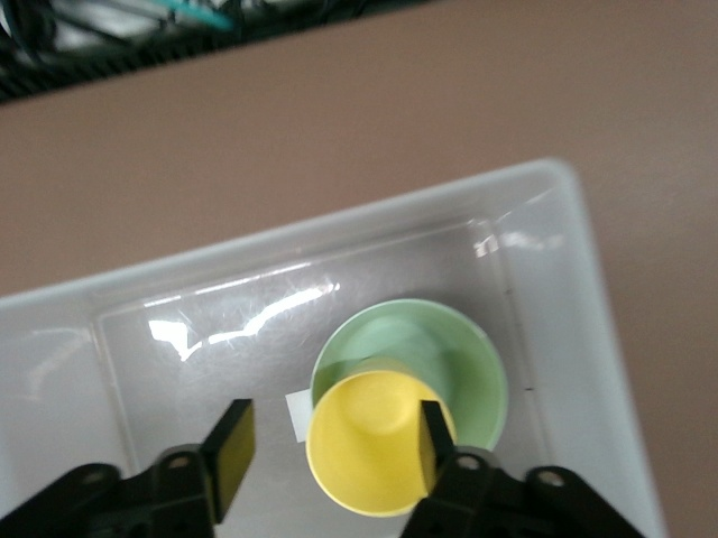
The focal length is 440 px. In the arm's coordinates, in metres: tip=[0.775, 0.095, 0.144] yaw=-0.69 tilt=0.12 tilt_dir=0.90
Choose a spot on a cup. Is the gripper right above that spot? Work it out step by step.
Cup: at (366, 458)
Where the gripper would land: (348, 371)
Gap right in the image ≈ 0.010 m
Gap up in the image ≈ -0.049 m
Image right, in the arm's axes = (cos(yaw), sin(yaw)) = (cos(-0.69), sin(-0.69)) = (0.771, -0.637)
Image up, in the arm's axes = (-sin(yaw), cos(yaw)) = (0.637, 0.771)
Move = gap right * image right + gap up * image up = 0.010 * (0.771, -0.637) + (-0.049) * (0.637, 0.771) = (-0.024, -0.044) m
Target = tip + move = (0.775, 0.095) + (-0.024, -0.044) = (0.751, 0.051) m
Distance to move = sqrt((-0.024)^2 + (-0.044)^2) = 0.050 m
Lined up (within 0.02 m)? 0.050 >= 0.02, so no
